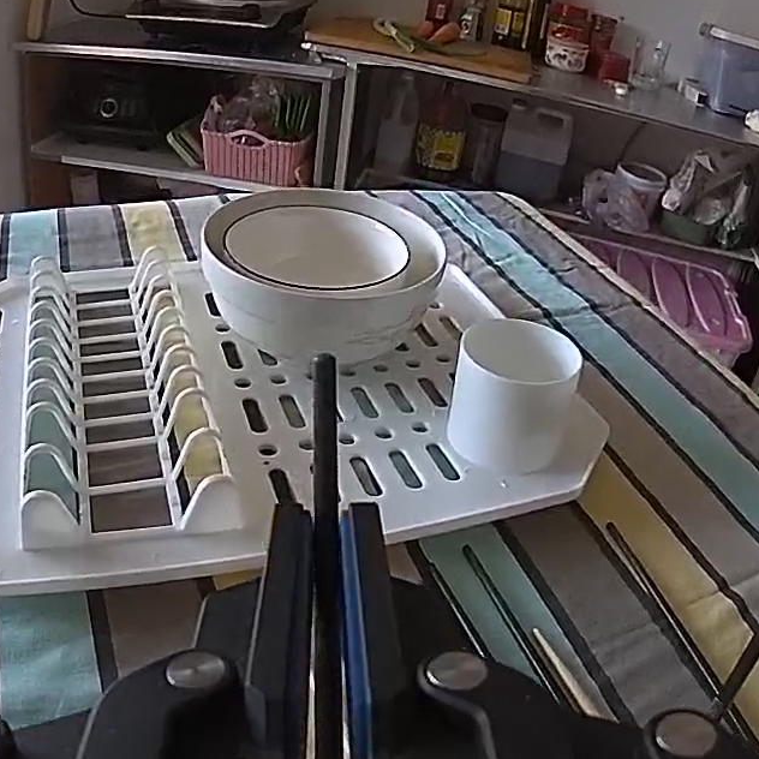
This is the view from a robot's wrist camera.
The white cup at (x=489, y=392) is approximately 6.3 cm in width.
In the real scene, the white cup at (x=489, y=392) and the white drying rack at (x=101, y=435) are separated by 21.5 cm, point to point.
